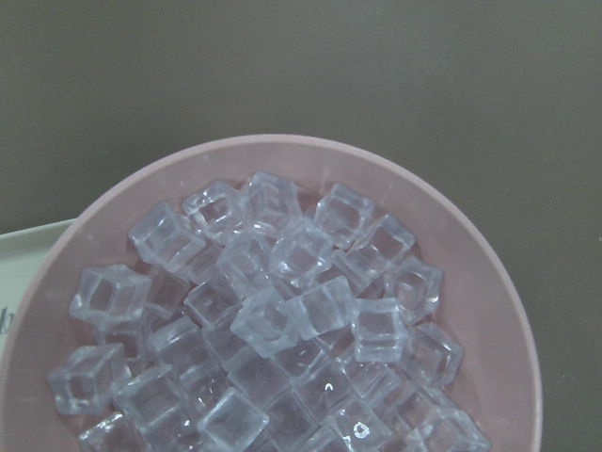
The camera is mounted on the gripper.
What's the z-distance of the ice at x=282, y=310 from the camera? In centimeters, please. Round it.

Approx. 20 centimeters

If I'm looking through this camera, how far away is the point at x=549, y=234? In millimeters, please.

Approx. 289 millimeters

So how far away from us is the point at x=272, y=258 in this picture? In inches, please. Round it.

Approx. 8 inches

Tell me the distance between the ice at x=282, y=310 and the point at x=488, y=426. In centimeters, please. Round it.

Approx. 10 centimeters

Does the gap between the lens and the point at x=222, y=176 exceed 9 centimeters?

Yes

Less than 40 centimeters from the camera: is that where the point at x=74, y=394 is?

Yes

